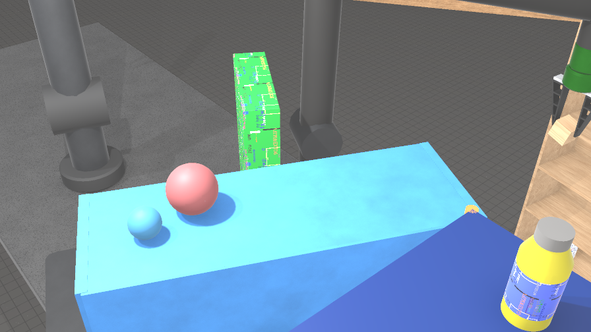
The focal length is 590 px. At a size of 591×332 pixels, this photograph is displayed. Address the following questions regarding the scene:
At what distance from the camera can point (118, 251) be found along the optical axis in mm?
678

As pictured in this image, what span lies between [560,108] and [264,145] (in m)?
0.624

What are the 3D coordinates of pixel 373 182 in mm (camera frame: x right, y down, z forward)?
(103, 22, 784)

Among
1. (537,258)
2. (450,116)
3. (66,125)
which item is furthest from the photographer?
(450,116)

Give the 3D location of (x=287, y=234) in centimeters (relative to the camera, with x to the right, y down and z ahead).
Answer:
(-1.0, 8.2, 70.2)

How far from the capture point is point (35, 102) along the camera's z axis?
142.9cm

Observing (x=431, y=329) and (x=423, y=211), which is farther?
(x=423, y=211)

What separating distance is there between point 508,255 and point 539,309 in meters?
0.101

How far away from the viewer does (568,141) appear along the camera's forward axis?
1.150 m

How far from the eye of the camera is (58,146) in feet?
4.198

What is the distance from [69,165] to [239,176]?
1.730 feet

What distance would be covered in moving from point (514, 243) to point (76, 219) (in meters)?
0.790

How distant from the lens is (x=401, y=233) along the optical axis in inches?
27.76

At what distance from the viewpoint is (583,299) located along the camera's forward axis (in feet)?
1.858

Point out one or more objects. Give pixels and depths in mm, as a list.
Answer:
- cube (563, 130): 1132 mm
- ball (192, 189): 688 mm
- bottle (539, 275): 496 mm

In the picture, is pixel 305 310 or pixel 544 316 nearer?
pixel 544 316

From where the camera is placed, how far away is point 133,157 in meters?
1.250

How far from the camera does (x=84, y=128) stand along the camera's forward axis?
1096mm
